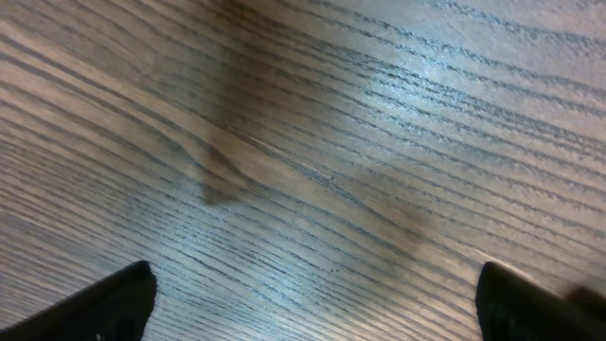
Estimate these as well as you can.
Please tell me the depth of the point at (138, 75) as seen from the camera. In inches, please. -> Roughly 4.2 inches from the viewpoint.
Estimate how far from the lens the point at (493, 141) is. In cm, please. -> 11.2 centimetres, roughly.
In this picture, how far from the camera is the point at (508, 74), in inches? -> Depth: 4.1 inches.
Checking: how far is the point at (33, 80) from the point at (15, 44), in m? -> They're about 0.012 metres apart.
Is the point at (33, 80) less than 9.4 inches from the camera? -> yes
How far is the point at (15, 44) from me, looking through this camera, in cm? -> The point at (15, 44) sits about 10.3 centimetres away.
